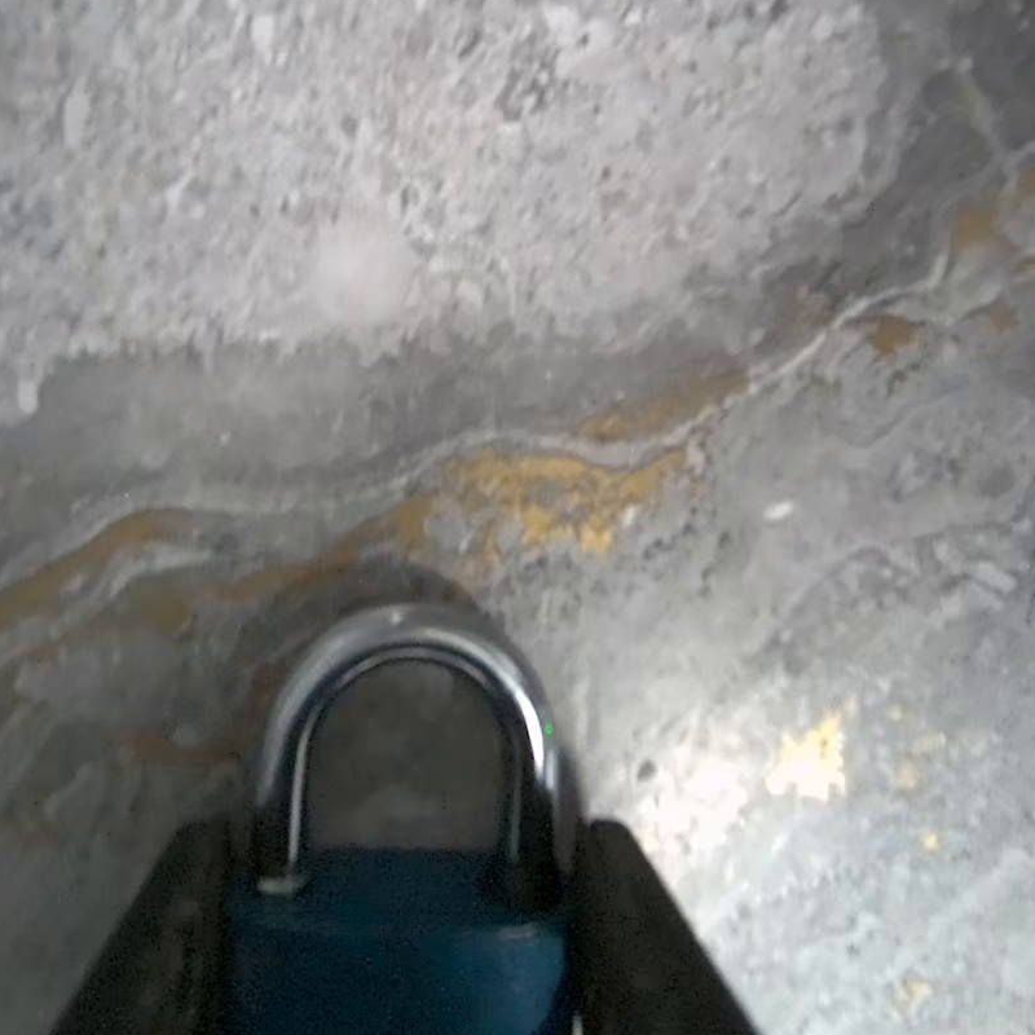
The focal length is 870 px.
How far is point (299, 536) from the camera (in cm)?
9.8
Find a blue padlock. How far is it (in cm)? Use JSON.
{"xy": [400, 952], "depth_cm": 7.9}
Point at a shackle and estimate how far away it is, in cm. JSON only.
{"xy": [392, 635], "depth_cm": 9.4}
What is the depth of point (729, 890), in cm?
10.1
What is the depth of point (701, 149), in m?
0.099
